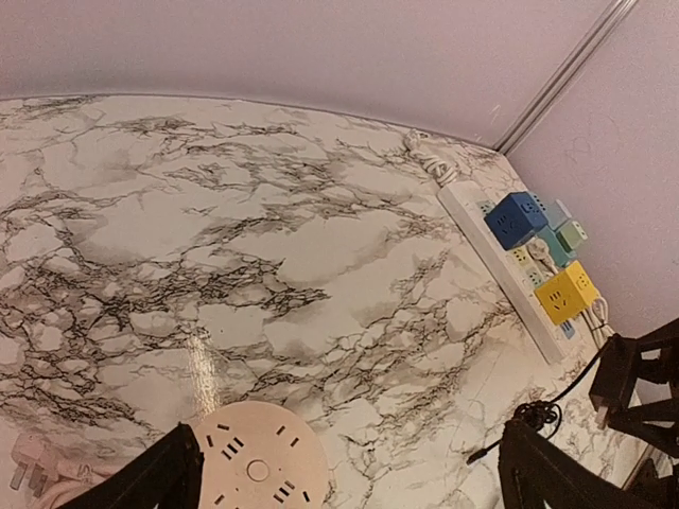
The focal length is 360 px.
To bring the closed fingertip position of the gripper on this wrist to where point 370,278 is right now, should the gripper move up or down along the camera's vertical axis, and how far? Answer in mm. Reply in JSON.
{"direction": "up", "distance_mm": 35}

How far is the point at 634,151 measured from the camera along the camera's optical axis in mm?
524

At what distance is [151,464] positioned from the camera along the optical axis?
6.8 cm

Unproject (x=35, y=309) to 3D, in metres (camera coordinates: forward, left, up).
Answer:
(0.214, 0.253, -0.039)

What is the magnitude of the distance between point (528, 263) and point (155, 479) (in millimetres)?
521

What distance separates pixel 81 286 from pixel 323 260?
0.234 meters

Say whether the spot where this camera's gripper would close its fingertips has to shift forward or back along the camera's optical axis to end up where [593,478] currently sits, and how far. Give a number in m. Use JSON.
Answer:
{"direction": "back", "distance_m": 0.038}

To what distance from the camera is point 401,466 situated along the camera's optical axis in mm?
274

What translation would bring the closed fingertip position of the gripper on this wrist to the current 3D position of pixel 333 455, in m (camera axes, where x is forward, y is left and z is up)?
(0.166, 0.011, -0.102)

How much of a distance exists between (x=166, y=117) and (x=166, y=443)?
429 mm

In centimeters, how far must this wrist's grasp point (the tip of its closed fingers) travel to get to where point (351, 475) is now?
20.0

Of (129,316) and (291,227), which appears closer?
(129,316)

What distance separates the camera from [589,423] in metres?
0.395

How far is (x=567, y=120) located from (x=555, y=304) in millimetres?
483

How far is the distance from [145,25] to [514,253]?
59.2 centimetres

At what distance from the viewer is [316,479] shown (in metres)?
0.216

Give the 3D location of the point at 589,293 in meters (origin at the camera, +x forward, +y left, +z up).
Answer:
(0.403, -0.325, -0.042)

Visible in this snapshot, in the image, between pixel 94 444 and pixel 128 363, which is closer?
pixel 94 444

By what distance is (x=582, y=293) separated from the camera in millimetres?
393

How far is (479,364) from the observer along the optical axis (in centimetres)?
37.4

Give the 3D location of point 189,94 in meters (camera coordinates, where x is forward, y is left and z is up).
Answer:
(0.450, 0.228, 0.242)

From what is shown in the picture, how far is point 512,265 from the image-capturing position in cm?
46.0

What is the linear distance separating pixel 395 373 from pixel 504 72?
611 millimetres

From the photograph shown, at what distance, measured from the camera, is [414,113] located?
63.3cm

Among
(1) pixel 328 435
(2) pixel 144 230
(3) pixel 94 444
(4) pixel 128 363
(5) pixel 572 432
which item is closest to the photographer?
(3) pixel 94 444

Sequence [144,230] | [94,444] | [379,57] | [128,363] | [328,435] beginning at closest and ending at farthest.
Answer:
[94,444] → [128,363] → [328,435] → [144,230] → [379,57]

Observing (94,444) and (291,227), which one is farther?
(291,227)
